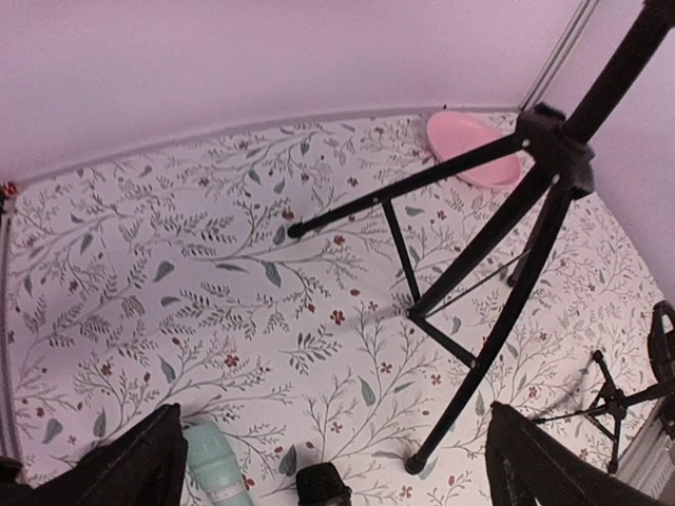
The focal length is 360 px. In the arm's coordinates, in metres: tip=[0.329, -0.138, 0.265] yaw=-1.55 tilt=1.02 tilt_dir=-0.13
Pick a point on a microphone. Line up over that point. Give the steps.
Microphone: at (320, 485)
Spot straight below the gripper: (272, 441)
Gap right in the picture ≈ 0.039 m
Gap up in the picture ≈ -0.040 m
Picture right, in the arm's axes = (cos(yaw), sin(yaw)) = (cos(-1.55), sin(-1.55)) = (0.021, -1.000)
Picture up, in the arm's axes = (-sin(yaw), cos(yaw)) = (1.000, 0.021)
Move = gap right · picture right + gap up · picture up = 0.039 · (0.021, -1.000) + (-0.040) · (1.000, 0.021) = (-0.039, -0.040) m
Target = tip + move = (0.329, -0.138) + (-0.039, -0.040) = (0.290, -0.178) m
Length of the move = √((-0.039)² + (-0.040)²) = 0.056 m
Lined up before moving (within 0.02 m)? 0.056 ≥ 0.02, so no
